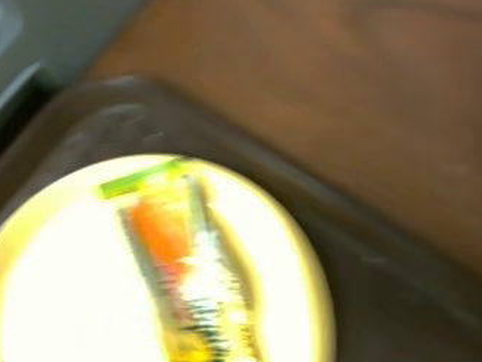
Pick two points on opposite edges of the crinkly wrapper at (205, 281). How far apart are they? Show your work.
True size ≈ 4.5 cm
Endpoints: (157, 300), (238, 270)
Size in pixels = √((238 - 157)² + (300 - 270)²) = 86 px
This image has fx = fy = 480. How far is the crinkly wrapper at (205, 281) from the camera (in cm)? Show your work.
Depth = focal length · true size / size in pixels = 480 · 4.5 / 86 = 25.1 cm
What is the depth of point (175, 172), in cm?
25.2
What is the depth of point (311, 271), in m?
0.238
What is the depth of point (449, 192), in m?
0.265
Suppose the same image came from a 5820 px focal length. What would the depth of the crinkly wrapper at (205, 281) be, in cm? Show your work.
Depth = focal length · true size / size in pixels = 5820 · 4.5 / 86 = 304.5 cm
